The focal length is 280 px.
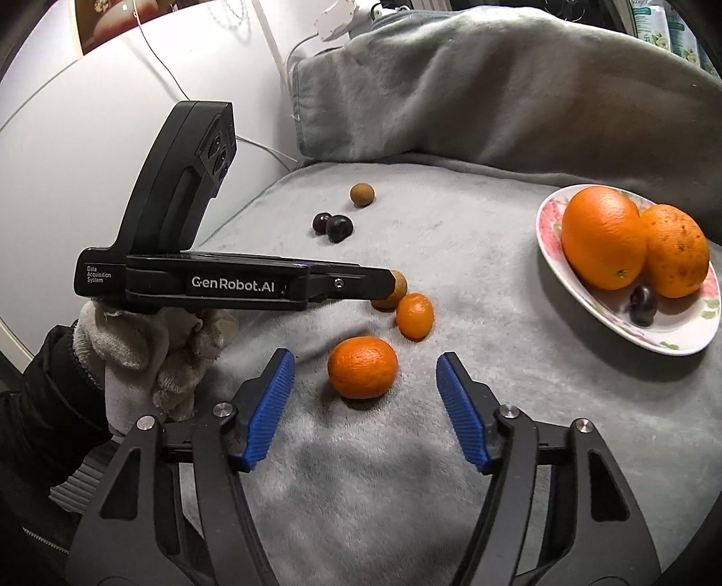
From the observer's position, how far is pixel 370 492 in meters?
0.106

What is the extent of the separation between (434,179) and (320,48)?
15.23 inches

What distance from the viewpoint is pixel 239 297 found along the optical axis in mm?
101

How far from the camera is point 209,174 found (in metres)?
0.126

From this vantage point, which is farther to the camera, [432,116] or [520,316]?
[432,116]

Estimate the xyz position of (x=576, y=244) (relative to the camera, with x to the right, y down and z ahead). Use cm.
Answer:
(13.3, -2.5, 13.5)

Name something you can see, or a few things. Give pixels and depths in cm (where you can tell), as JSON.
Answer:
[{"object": "round orange mandarin", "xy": [361, 368], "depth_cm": 12.9}, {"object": "grey fleece blanket", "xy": [451, 450], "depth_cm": 11.1}, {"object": "floral white plate", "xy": [677, 343]}]

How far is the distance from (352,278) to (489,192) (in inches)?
7.96

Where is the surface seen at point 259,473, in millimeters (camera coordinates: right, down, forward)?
(-58, 107, 122)

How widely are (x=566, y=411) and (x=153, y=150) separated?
23.6cm

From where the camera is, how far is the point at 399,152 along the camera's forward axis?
35.7 centimetres

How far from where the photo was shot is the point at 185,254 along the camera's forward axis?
10.7 centimetres

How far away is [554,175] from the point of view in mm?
245

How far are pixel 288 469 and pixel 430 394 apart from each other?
0.088m

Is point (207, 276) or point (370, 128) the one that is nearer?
point (207, 276)

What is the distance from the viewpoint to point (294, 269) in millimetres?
109

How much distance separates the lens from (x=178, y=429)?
6.2 centimetres

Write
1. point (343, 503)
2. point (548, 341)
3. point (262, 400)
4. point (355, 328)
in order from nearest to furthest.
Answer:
1. point (262, 400)
2. point (343, 503)
3. point (548, 341)
4. point (355, 328)
